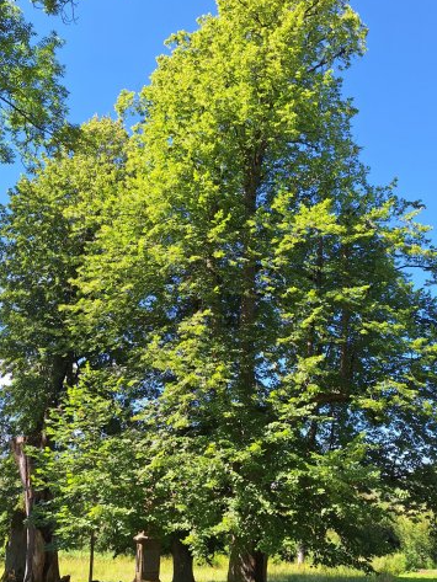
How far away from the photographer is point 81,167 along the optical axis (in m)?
23.2

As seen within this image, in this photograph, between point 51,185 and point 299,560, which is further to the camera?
point 299,560

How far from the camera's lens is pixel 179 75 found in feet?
58.1

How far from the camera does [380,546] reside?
1444cm

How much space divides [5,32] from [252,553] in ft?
45.6

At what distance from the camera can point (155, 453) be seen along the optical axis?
1406 cm

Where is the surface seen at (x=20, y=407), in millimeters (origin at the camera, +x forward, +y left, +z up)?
(21552, 7598, -4487)

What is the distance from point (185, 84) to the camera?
17066 mm

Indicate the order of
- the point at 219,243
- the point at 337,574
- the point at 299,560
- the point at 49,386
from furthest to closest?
the point at 299,560, the point at 337,574, the point at 49,386, the point at 219,243

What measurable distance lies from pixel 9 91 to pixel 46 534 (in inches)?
711

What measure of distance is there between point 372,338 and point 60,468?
360 inches

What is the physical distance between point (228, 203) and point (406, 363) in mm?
6530

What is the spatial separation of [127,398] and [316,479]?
755 cm

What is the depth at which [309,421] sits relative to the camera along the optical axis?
14402 millimetres

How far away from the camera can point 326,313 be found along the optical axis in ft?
44.5

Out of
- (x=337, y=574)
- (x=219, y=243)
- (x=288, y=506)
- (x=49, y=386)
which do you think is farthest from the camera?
(x=337, y=574)

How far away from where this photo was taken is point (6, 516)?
24.5 metres

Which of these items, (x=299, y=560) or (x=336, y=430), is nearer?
(x=336, y=430)

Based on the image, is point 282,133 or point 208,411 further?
point 282,133

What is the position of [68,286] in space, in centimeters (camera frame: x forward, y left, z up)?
(2222, 594, 20)

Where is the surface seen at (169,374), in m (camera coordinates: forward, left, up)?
(17.01, 1.50, -2.55)

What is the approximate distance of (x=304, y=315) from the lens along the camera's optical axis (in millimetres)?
13642

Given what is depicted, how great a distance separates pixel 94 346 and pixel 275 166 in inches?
312
